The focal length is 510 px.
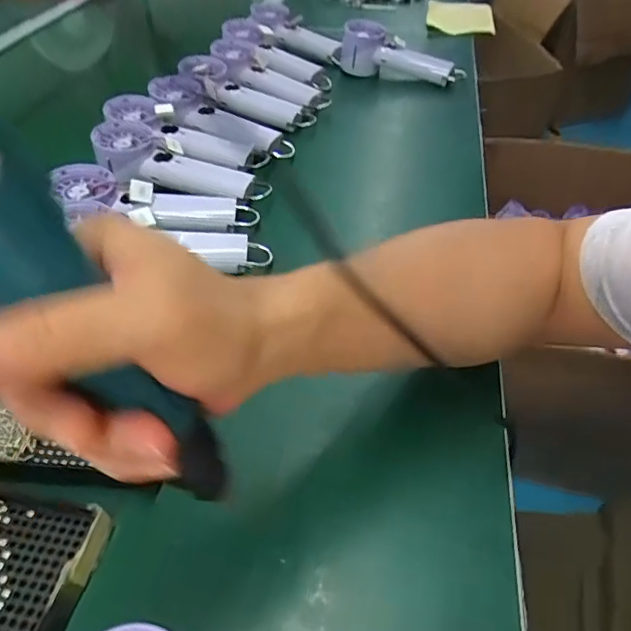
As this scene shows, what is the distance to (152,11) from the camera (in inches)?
83.78

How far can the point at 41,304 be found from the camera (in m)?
0.157

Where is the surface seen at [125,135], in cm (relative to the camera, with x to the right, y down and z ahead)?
(-20.8, -19.8, 56.4)

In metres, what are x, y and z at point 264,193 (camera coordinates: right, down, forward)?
(-0.055, -0.131, 0.549)

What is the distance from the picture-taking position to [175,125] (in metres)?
0.605

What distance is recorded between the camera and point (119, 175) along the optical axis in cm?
54.9

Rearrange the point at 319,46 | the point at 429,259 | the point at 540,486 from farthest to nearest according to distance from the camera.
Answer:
the point at 540,486 → the point at 319,46 → the point at 429,259

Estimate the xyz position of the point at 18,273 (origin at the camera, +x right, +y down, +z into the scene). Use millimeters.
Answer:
(-93, -13, 163)

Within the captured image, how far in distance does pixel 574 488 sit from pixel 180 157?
103.1 centimetres

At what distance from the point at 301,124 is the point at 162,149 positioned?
19.0 cm

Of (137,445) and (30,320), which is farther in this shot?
(137,445)

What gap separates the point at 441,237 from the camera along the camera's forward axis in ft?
0.991

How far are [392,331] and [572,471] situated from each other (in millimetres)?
992

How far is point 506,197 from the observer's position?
1488mm

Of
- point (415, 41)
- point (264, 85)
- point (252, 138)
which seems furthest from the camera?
point (415, 41)

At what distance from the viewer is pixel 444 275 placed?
0.304m

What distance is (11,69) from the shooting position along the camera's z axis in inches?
64.09

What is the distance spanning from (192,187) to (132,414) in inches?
16.52

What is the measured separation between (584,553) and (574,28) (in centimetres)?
196.3

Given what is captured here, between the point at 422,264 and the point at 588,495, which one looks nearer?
the point at 422,264

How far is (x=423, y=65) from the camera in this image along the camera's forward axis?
0.760m

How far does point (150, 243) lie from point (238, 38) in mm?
691

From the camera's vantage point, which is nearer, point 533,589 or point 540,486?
point 533,589
